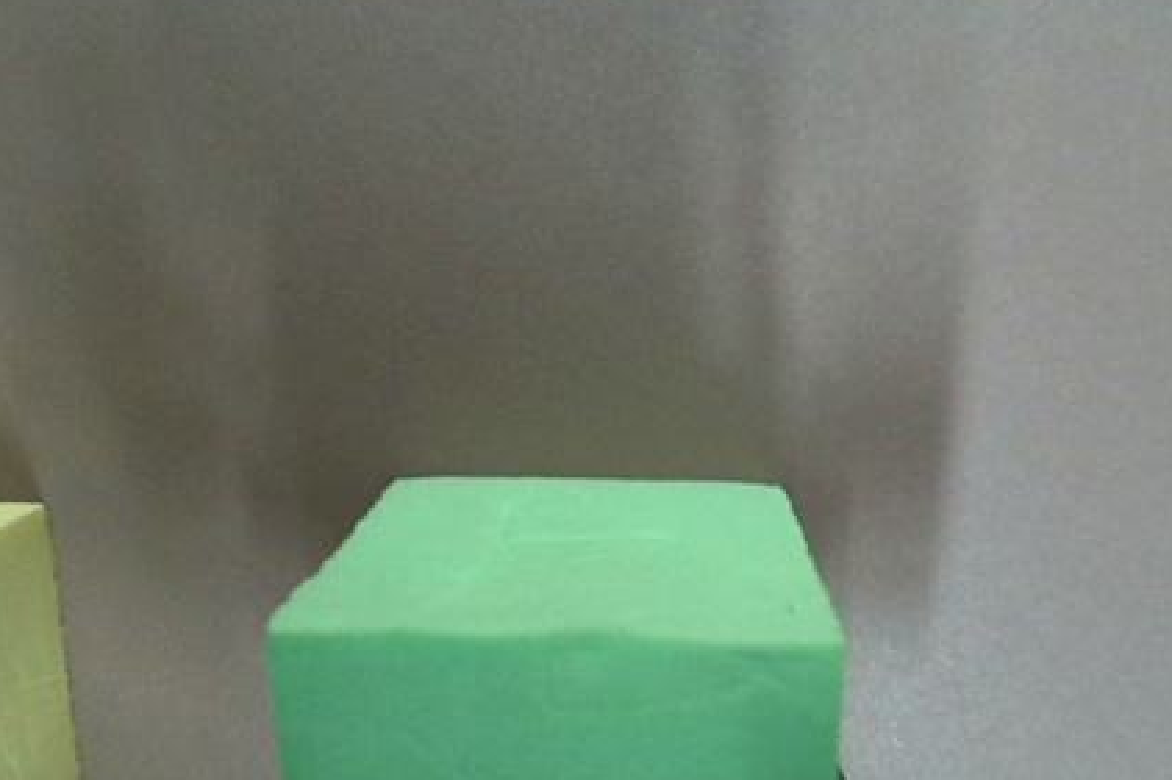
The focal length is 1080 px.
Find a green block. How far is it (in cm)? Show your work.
Pixel: (556, 689)
Opposite edges: (284, 775), (834, 775)
Apparent size = 834 - 284 = 550 px
Real size ~ 5.6 cm
Depth = focal length * real size / apparent size = 1080 * 5.6 / 550 = 11.0 cm
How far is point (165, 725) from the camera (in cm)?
17.8
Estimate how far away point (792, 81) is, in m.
0.15
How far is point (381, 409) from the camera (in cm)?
16.6
